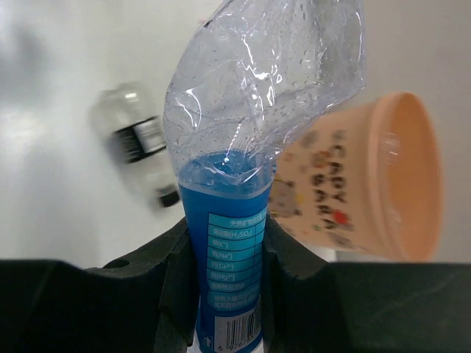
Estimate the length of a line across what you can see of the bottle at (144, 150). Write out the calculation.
Physical size ≈ 15.1 cm
Endpoints: (117, 87), (169, 206)
Size in the image = √((169 - 117)² + (206 - 87)²) = 130 px
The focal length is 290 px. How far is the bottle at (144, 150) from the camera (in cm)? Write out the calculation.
Distance = focal length · physical size / size in the image = 290 · 15.1 / 130 = 33.7 cm
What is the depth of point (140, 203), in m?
0.375
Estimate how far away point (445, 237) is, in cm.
55.9
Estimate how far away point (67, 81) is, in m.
0.327
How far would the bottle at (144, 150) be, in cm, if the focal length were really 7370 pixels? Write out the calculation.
Distance = focal length · physical size / size in the image = 7370 · 15.1 / 130 = 856.1 cm
